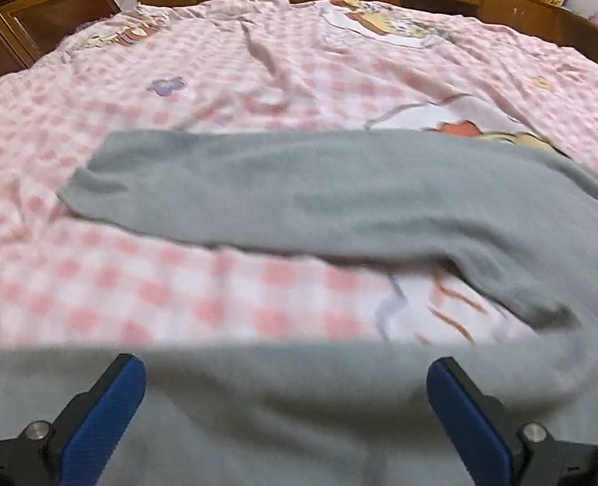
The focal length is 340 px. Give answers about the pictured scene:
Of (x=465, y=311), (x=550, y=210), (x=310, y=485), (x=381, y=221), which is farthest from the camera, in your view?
(x=550, y=210)

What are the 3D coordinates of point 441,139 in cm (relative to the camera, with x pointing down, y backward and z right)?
(-10.4, -30.9, 14.2)

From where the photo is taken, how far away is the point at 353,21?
63.1 cm

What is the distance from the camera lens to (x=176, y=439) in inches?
4.91

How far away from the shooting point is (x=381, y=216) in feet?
0.732

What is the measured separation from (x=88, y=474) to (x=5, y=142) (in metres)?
0.454

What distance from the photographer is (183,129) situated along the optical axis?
1.126ft

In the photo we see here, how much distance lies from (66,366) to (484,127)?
1.499ft

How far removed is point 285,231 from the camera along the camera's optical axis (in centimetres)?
22.4

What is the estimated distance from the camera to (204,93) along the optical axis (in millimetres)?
375

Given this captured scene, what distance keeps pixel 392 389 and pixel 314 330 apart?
2.27 inches

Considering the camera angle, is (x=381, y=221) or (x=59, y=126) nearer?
(x=381, y=221)

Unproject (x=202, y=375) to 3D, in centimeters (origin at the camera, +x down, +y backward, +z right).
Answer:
(5.3, -12.7, -3.9)

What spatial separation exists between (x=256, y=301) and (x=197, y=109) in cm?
27.0

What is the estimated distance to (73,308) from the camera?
0.546 ft

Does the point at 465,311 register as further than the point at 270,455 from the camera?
Yes

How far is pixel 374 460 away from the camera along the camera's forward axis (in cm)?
12.5

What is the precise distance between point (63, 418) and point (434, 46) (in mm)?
732

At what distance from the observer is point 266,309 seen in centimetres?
17.8

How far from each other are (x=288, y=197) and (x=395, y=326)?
0.134m

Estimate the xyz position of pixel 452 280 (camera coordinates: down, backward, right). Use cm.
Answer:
(2.1, -18.5, 9.0)

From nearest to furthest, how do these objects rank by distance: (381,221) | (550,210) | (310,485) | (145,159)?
(310,485) → (381,221) → (550,210) → (145,159)
